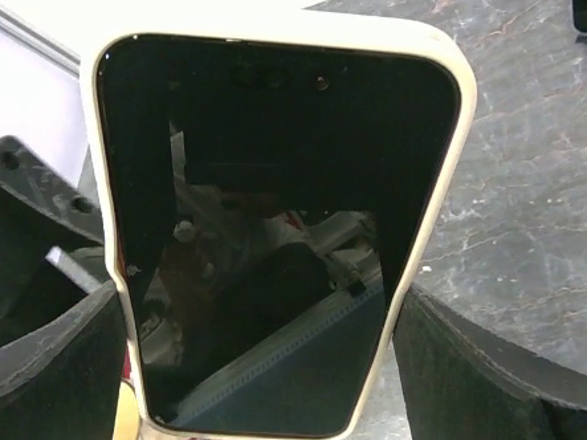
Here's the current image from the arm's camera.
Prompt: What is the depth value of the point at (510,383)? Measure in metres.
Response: About 0.079m.

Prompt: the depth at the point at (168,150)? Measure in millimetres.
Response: About 118mm.

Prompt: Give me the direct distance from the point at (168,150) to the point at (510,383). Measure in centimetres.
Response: About 8.3cm.

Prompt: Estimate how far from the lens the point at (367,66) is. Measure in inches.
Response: About 4.1in.

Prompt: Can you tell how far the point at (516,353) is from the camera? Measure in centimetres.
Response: About 9.4cm.

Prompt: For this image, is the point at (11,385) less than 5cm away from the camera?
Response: No.

